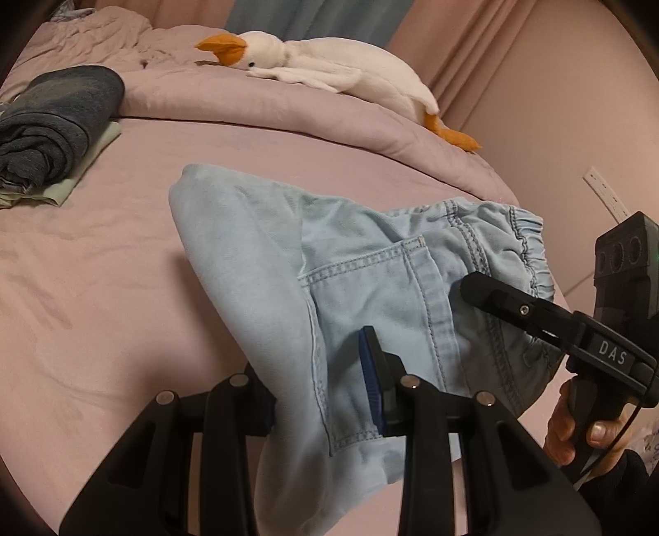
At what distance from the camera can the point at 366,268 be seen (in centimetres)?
14.8

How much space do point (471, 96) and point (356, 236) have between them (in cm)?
166.4

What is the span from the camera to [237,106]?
1.089ft

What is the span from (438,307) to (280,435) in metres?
0.12

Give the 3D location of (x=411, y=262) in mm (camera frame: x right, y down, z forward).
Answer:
(50, -4, 153)

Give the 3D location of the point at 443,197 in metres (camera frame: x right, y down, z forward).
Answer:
(0.246, -0.157, 0.501)

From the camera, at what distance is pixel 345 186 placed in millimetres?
356

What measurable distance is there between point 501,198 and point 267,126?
74.5 centimetres

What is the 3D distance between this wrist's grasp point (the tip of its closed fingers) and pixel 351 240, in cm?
6.0

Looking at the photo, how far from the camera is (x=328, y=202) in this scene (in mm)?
161

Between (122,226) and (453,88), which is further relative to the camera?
(453,88)

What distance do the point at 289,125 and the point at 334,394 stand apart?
0.42 meters

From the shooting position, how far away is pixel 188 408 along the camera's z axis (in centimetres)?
6.3

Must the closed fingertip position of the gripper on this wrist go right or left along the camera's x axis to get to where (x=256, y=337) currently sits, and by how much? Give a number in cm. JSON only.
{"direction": "left", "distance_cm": 2.9}

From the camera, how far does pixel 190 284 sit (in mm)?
176

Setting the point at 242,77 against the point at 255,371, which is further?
the point at 242,77

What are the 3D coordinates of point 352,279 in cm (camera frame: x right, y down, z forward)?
(1.2, 0.6, 14.5)

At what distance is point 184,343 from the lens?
14.7 cm

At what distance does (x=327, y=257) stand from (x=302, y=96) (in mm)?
394

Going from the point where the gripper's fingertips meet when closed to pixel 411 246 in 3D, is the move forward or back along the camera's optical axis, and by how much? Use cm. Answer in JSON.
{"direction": "forward", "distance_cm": 2.6}

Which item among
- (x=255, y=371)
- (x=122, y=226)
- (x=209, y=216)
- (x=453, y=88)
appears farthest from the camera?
(x=453, y=88)

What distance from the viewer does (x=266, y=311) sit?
0.329 feet

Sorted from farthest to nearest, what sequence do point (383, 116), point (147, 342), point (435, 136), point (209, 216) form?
1. point (435, 136)
2. point (383, 116)
3. point (147, 342)
4. point (209, 216)

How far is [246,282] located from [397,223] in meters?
0.11

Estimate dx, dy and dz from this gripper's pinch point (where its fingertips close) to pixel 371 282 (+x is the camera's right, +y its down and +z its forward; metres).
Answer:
(0.023, -0.027, 0.016)

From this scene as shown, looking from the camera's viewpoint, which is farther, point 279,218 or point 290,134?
point 290,134

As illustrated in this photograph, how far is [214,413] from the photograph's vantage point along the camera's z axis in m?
0.06
